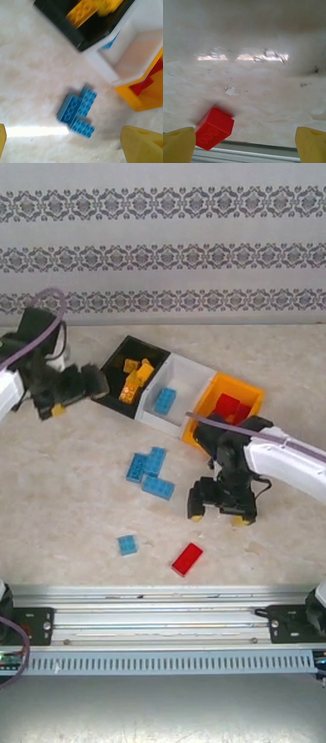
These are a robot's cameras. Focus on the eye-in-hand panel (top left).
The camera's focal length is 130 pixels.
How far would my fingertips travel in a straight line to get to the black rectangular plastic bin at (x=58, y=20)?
approximately 7in
